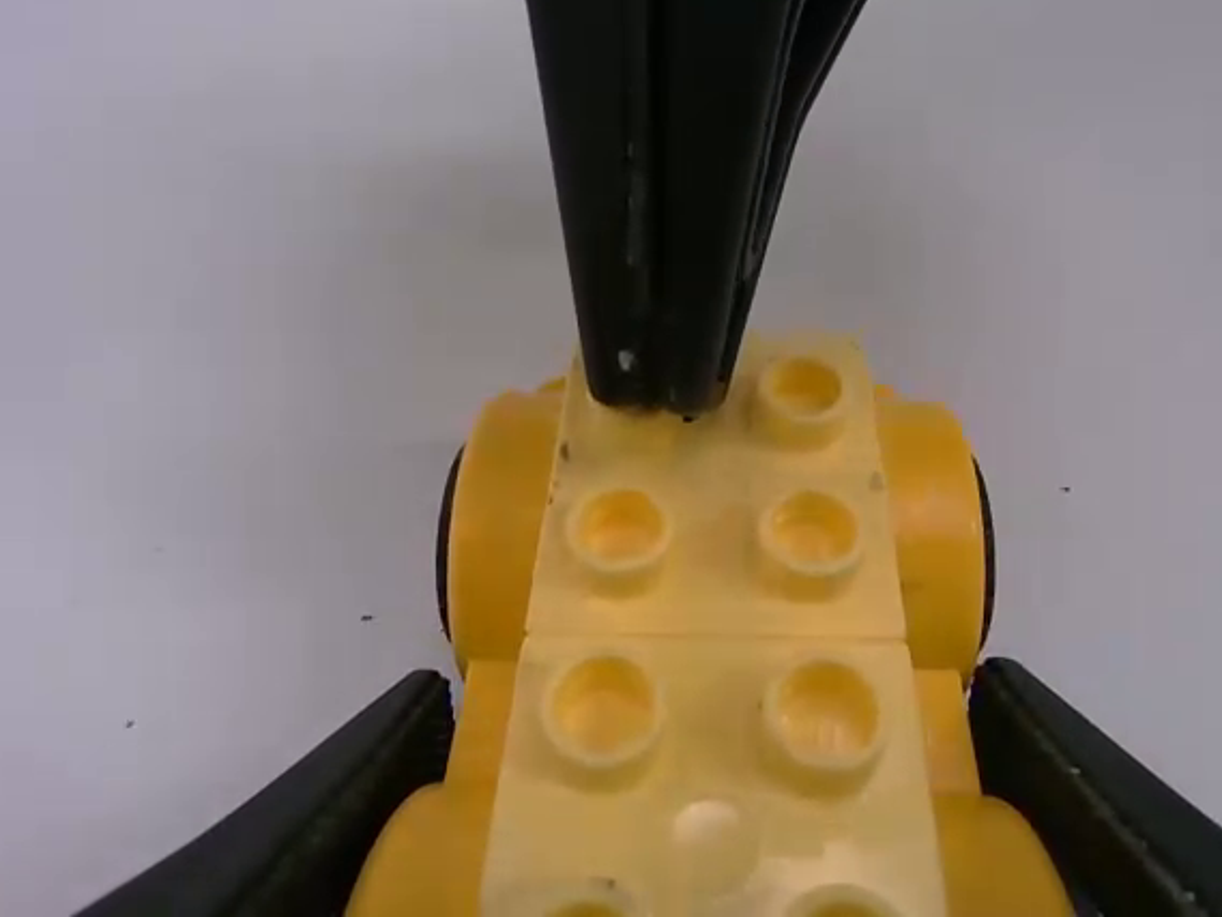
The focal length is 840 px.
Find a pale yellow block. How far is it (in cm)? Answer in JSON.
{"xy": [722, 776], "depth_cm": 6.4}
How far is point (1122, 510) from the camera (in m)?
0.127
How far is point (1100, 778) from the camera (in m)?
0.066
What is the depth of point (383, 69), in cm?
20.7
